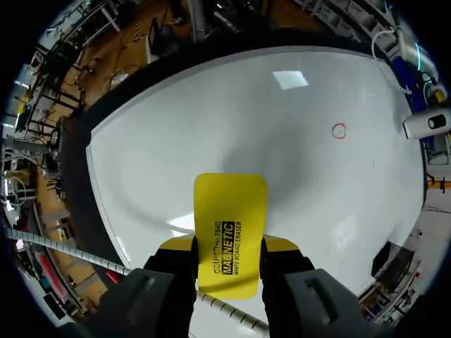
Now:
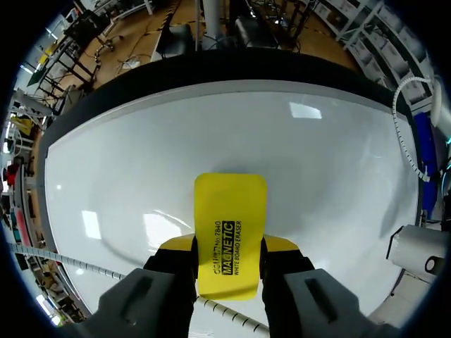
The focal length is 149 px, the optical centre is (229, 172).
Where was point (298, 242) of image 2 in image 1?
[362, 125]
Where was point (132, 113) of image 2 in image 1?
[245, 60]
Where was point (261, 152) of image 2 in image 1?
[329, 79]
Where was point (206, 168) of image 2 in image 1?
[312, 87]
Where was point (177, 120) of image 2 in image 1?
[284, 64]
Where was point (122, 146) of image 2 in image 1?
[248, 79]
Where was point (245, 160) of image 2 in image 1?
[325, 83]
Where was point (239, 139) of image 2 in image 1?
[318, 74]
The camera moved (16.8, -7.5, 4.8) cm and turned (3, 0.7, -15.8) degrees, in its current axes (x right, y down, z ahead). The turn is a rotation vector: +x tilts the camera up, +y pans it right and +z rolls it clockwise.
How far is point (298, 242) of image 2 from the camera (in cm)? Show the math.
Same point in image 1: (362, 125)
Lens distortion: too large to triangulate
Depth by eye: about 12.3 cm
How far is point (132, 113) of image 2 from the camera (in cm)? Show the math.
Same point in image 1: (245, 60)
Lens distortion: too large to triangulate
Depth by eye: about 12.8 cm
